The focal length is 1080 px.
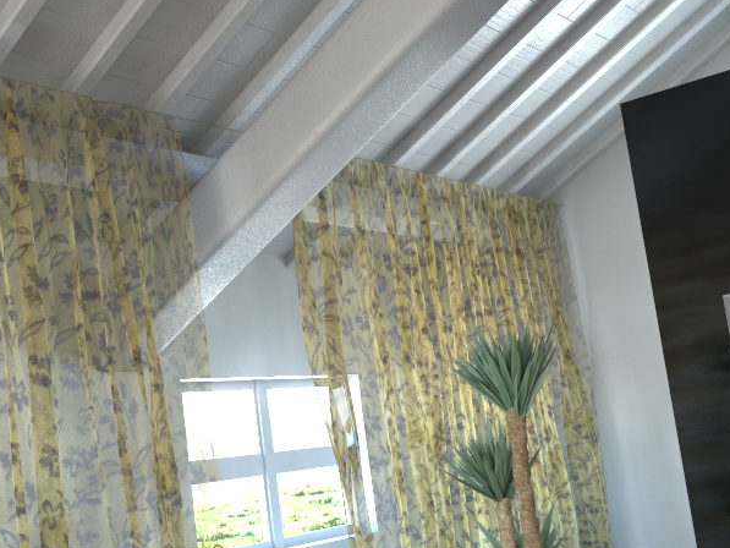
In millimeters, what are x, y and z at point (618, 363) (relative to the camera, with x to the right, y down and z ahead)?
(1568, 561, 6904)

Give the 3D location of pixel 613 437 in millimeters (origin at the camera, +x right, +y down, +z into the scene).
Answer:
(1537, 1017, 6895)

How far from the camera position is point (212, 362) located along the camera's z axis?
18.1 feet

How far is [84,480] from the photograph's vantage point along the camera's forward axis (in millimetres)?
8785

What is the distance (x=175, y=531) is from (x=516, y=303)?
4.99 meters

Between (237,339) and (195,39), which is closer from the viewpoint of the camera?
(195,39)

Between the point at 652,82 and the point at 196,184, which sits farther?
the point at 652,82

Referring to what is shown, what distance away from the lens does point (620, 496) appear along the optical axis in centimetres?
684

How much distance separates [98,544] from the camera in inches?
340

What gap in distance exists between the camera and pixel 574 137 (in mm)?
6620

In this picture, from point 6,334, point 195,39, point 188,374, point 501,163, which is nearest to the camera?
point 195,39

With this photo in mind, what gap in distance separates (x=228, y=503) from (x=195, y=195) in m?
1.87

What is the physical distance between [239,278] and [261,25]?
178 centimetres

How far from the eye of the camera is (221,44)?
4259 millimetres

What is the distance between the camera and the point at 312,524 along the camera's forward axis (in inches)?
242

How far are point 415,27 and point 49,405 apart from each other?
9.62 m

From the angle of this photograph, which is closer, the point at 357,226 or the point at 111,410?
the point at 111,410

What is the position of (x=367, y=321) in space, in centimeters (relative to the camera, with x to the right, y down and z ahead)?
(2, 50, 1143)

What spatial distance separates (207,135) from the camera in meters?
4.80

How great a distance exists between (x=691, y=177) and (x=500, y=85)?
122cm

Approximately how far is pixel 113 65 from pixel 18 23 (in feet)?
1.80

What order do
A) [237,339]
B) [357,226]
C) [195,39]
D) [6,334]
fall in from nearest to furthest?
[195,39]
[237,339]
[6,334]
[357,226]

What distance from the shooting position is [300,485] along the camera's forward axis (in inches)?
241
